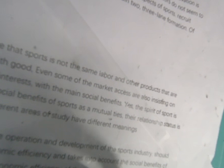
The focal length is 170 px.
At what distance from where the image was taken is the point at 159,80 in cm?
11.2

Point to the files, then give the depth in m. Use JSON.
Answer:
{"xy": [131, 32], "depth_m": 0.106}

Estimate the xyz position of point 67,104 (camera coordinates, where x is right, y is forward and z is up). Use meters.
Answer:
(-0.024, 0.092, -0.010)

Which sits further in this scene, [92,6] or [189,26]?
[189,26]

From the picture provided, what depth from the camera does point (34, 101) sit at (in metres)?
0.086

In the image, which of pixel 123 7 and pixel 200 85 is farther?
pixel 200 85

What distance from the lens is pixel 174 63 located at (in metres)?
0.117

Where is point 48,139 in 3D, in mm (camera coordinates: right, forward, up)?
(-33, 88, -27)

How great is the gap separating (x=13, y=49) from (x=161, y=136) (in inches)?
3.86

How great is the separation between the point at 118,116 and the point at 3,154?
2.41 inches

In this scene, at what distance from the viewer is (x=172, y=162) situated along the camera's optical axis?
0.115 m

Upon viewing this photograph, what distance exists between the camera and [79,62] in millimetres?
94

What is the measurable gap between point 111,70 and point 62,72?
2.7cm

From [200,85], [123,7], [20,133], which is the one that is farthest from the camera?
[200,85]

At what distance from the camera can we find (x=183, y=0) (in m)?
0.121

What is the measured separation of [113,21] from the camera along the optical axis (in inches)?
4.01

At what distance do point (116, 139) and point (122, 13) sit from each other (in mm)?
71

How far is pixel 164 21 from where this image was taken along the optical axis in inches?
4.51
